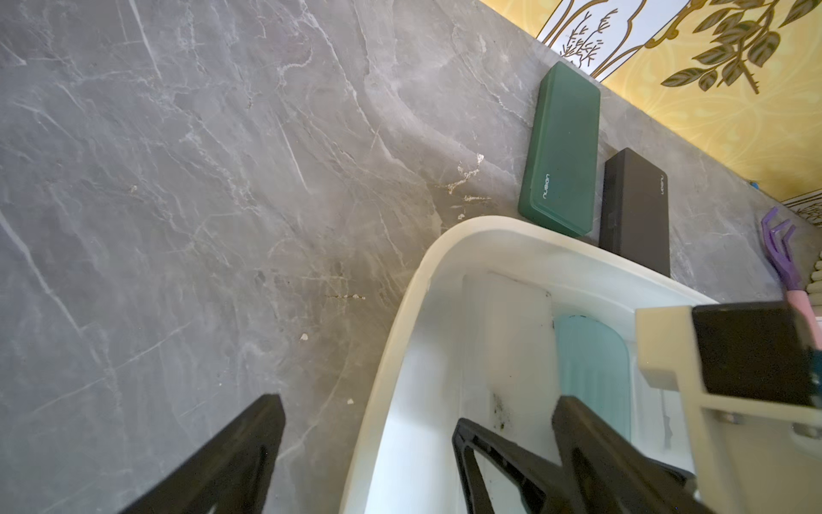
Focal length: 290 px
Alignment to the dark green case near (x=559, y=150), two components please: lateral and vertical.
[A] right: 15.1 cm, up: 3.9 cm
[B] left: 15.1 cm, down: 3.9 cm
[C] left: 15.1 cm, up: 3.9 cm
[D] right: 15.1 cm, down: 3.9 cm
A
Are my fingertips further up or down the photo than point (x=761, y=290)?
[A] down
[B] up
A
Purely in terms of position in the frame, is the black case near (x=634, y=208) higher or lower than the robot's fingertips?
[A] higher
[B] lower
A
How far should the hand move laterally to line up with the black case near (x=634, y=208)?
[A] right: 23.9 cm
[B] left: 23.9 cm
A
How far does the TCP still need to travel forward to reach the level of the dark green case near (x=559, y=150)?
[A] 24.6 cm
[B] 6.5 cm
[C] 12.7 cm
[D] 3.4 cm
A
